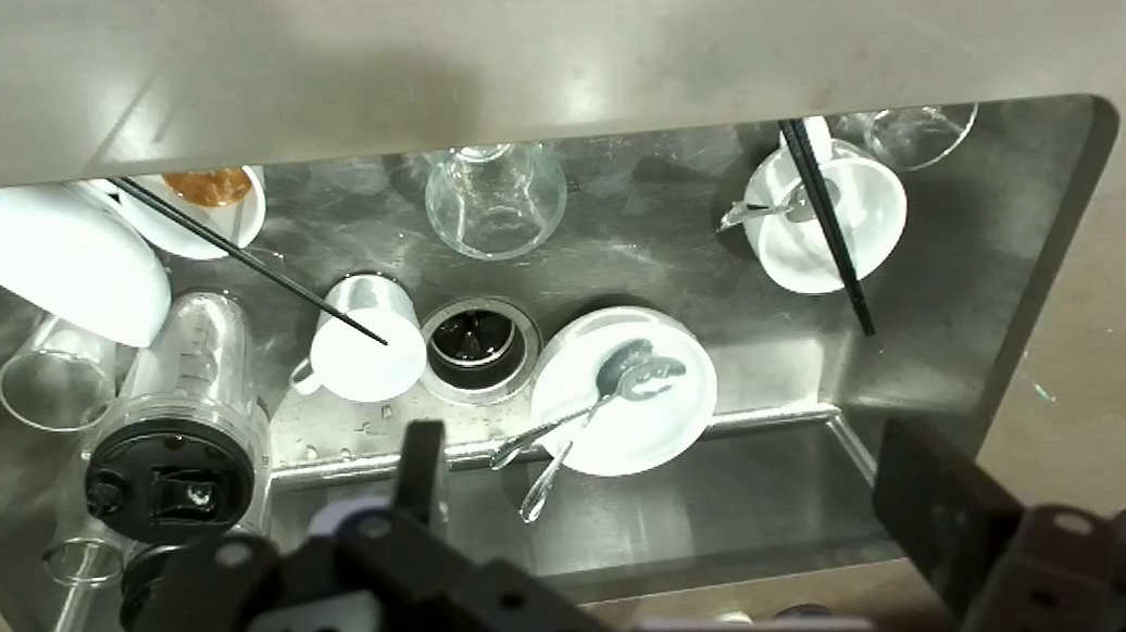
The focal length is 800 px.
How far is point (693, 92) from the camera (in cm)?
39.9
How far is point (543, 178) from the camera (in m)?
0.514
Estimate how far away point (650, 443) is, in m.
0.735
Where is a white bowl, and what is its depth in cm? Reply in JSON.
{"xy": [640, 431], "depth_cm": 73.2}
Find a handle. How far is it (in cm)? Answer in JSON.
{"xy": [302, 377], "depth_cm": 64.7}
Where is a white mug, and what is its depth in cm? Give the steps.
Pixel: (361, 369)
Edges: (345, 399), (397, 284)
Size in the image = √((397 − 345)² + (399 − 284)²) = 126 px
Actual size ≈ 10.1 cm
Distance = focal length × actual size ÷ size in the image = 800 × 10.1 ÷ 126 = 64.1 cm
